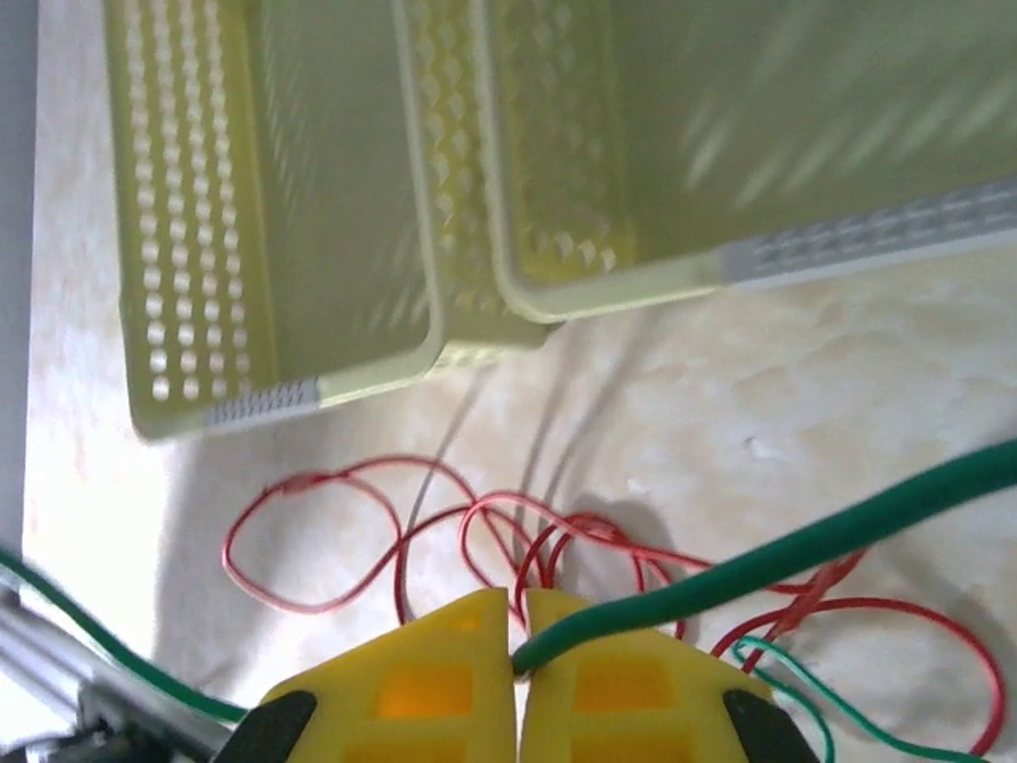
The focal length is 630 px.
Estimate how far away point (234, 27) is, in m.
0.386
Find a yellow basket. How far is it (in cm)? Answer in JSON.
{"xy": [305, 242], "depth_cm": 36.2}
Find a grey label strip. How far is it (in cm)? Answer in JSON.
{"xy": [973, 218], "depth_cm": 12.4}
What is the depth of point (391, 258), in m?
0.324
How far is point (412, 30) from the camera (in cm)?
21.1
